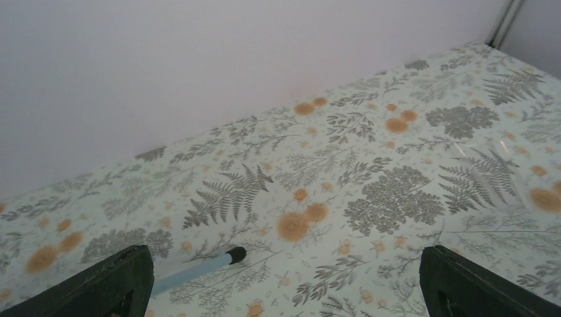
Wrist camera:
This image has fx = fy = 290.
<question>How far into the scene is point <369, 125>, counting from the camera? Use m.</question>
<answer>roughly 0.539 m</answer>
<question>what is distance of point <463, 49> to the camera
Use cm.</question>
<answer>roughly 69.0 cm</answer>
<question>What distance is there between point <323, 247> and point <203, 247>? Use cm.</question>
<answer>roughly 16.6 cm</answer>
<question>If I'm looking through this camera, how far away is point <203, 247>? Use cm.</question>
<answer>roughly 40.0 cm</answer>
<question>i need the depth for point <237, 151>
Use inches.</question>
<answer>roughly 20.5 in</answer>
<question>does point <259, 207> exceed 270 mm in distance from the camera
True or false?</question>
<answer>true</answer>
